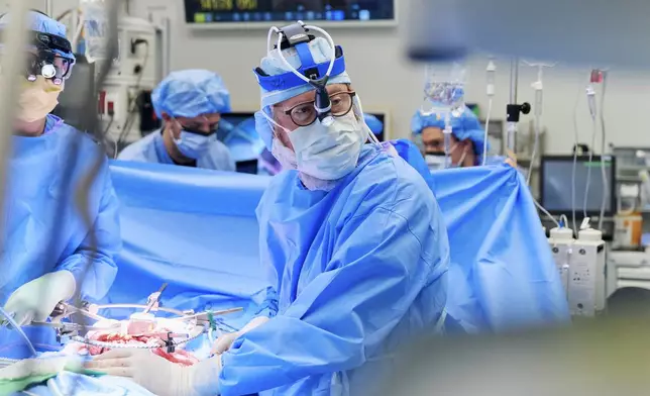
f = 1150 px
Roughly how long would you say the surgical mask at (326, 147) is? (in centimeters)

20.6 centimeters

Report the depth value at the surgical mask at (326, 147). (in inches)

103.3 inches

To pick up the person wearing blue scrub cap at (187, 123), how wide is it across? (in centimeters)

40.1 centimeters

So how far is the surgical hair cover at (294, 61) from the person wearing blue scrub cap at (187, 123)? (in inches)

79.7 inches

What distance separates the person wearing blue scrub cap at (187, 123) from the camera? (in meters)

4.579 meters

